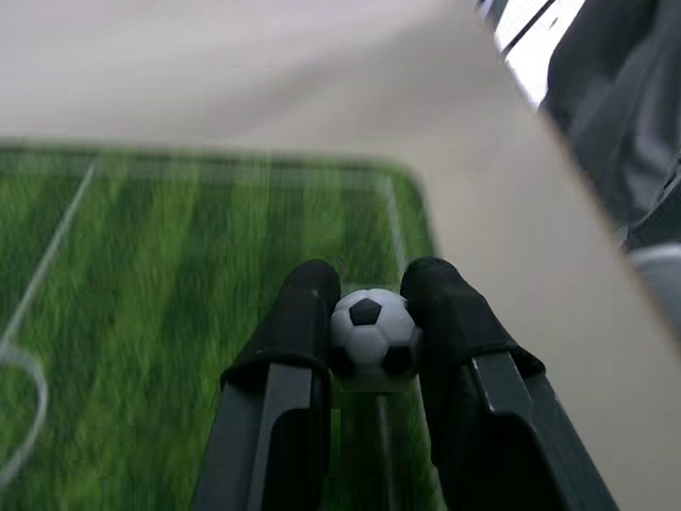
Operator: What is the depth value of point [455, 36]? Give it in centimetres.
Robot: 26
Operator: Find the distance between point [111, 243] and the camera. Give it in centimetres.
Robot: 15
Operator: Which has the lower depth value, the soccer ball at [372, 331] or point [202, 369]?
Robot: soccer ball at [372, 331]
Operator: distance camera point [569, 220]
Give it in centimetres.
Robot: 17
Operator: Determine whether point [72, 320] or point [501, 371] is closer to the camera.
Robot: point [501, 371]
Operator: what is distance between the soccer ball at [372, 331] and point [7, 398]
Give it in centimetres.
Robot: 10
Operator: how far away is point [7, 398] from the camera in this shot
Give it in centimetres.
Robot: 11
